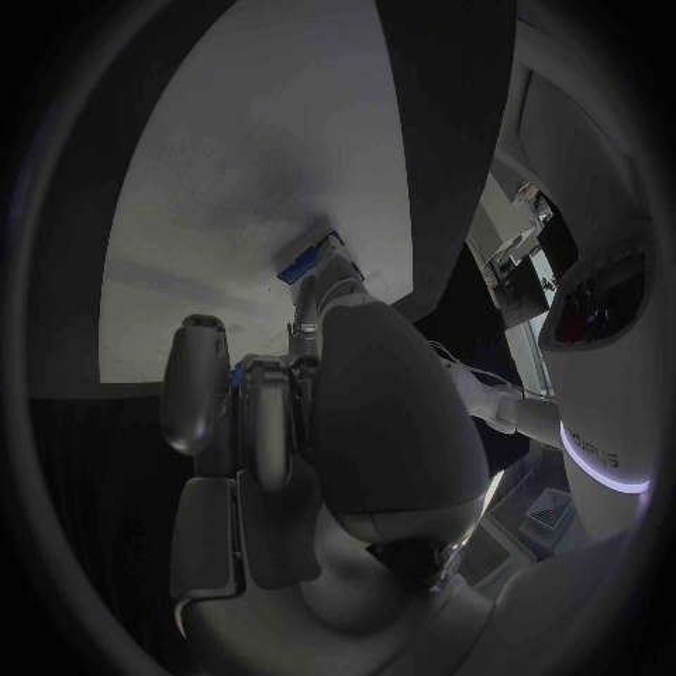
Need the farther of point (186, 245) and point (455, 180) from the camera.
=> Between point (186, 245) and point (455, 180), the greater distance from the camera belongs to point (455, 180).
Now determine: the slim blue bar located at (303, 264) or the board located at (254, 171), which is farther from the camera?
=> Between the slim blue bar located at (303, 264) and the board located at (254, 171), the greater distance from the camera belongs to the slim blue bar.
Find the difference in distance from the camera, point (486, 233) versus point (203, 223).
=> The camera's distance to point (486, 233) is greater than its distance to point (203, 223) by 1.010 m.
